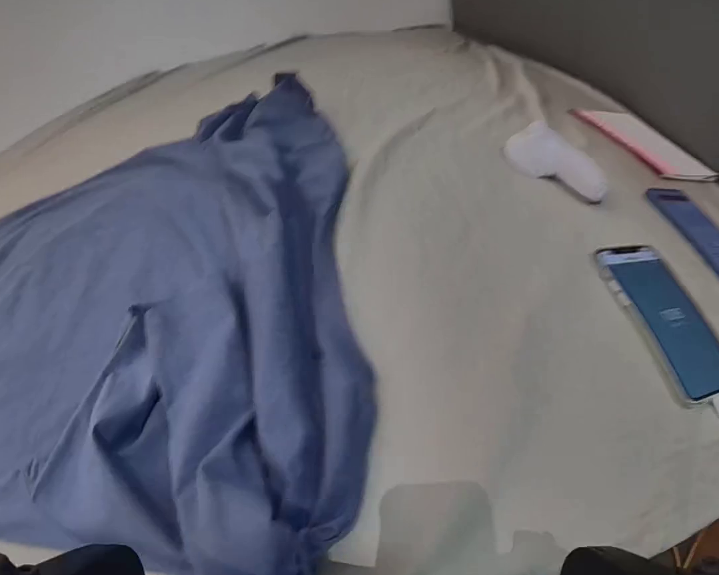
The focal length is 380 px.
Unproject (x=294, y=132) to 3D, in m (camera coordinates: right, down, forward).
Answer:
(-0.076, -0.192, 0.441)

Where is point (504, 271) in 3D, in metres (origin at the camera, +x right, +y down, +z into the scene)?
(0.108, -0.015, 0.272)

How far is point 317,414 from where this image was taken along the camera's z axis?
0.608ft

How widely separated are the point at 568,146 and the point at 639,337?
0.233 meters

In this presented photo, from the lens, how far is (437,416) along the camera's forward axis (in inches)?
7.63

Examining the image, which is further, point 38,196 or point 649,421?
point 38,196

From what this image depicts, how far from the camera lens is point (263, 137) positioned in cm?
40.5

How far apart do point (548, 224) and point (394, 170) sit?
16.1 centimetres

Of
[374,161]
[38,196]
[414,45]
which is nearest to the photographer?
[374,161]

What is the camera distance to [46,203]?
48.0cm

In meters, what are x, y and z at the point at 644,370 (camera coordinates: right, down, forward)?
(0.189, 0.044, 0.202)

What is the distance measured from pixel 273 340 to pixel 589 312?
0.215 meters

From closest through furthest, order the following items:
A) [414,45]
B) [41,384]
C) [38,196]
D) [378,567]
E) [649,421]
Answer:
[378,567] → [649,421] → [41,384] → [38,196] → [414,45]

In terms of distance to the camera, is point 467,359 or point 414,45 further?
point 414,45

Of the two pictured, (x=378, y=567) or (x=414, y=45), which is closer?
(x=378, y=567)

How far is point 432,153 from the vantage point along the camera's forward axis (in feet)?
1.354

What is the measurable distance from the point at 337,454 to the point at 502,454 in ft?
0.285

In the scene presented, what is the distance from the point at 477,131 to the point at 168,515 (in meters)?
0.508

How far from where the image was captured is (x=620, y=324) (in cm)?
23.1

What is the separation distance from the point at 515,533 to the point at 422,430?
7.3 cm

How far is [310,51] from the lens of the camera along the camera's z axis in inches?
37.29

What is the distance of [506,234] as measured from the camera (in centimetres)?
30.3

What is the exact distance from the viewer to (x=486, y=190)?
0.355m
